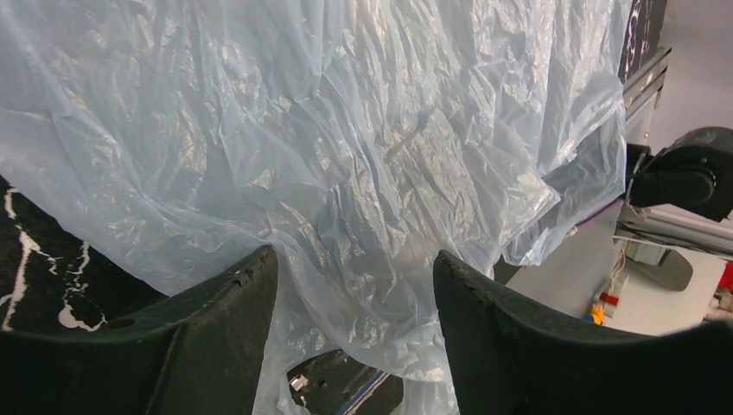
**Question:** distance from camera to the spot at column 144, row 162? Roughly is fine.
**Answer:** ~130 mm

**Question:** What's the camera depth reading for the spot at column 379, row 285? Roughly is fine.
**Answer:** ~170 mm

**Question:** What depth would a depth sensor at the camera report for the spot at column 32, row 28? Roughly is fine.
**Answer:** ~105 mm

